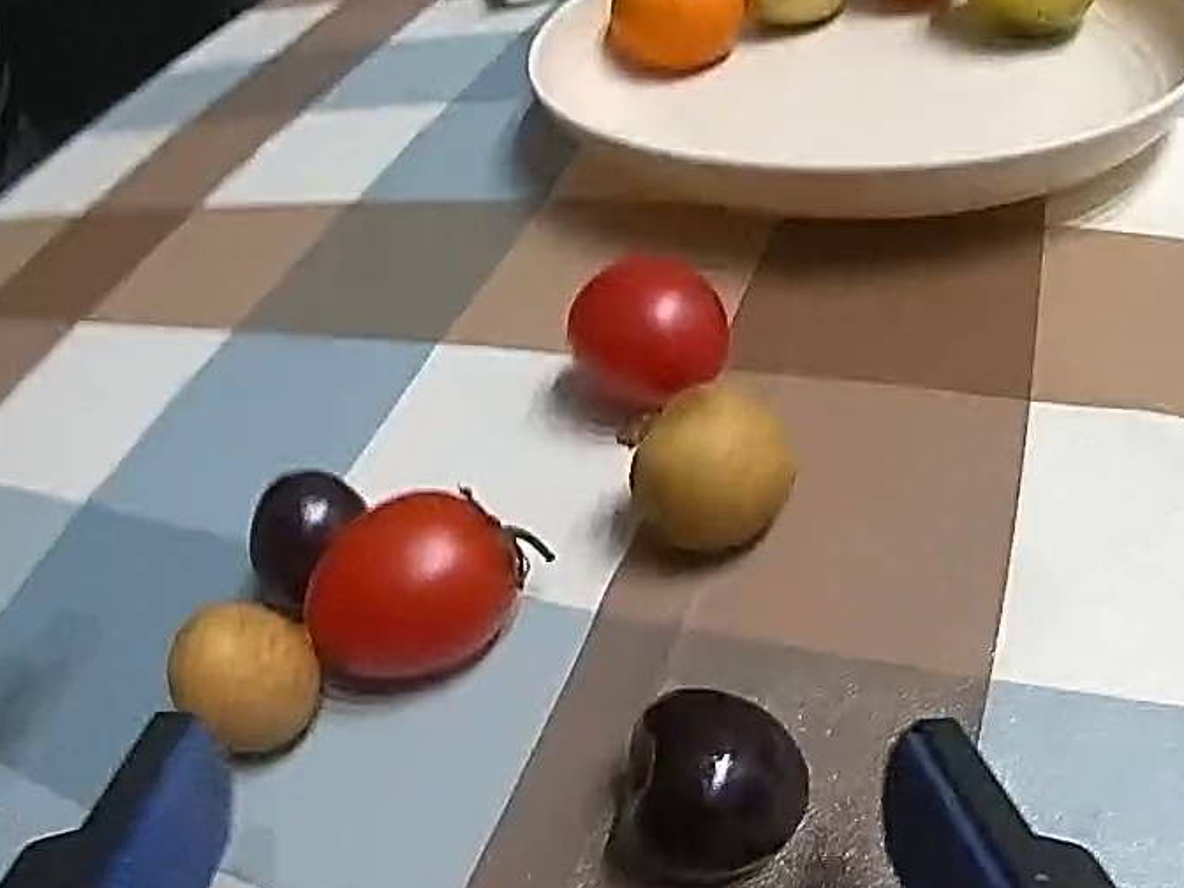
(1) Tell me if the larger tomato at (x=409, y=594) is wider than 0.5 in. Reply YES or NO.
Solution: YES
